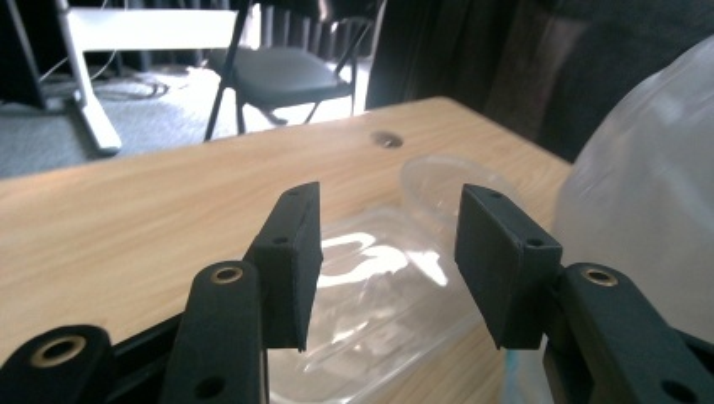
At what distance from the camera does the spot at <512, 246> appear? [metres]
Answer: 0.08 m
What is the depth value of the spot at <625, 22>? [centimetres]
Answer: 109 cm
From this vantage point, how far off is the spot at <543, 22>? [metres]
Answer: 1.27 m
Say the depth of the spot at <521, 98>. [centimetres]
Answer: 140 cm
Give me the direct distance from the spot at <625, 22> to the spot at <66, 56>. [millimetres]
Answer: 2081 mm
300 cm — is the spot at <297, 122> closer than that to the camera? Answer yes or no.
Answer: Yes
